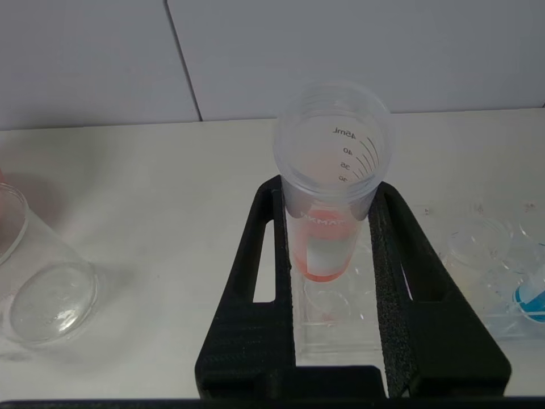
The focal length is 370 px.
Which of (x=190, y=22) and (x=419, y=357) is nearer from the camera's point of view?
(x=419, y=357)

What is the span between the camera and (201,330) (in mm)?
293

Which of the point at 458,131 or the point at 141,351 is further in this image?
the point at 458,131

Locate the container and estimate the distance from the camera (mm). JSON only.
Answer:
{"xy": [12, 284], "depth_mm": 233}

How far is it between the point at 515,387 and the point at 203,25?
38.7 cm

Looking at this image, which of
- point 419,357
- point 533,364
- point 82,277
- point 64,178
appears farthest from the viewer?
point 64,178

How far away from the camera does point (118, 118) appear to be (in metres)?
0.428

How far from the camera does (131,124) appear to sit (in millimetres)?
435

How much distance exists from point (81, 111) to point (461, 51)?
0.409 metres

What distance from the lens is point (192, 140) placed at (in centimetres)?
41.5

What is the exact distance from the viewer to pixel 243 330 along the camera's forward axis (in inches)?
2.96

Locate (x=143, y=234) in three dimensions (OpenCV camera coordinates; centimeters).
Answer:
(-11.8, 2.8, 34.8)

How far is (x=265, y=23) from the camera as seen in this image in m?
0.332

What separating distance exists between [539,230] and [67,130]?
0.507 m

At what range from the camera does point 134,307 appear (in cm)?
30.9

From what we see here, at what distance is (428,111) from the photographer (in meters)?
0.415

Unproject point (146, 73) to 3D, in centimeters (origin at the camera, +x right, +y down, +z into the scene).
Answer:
(-12.6, -13.2, 37.8)

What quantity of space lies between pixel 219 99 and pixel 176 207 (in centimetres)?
13.0
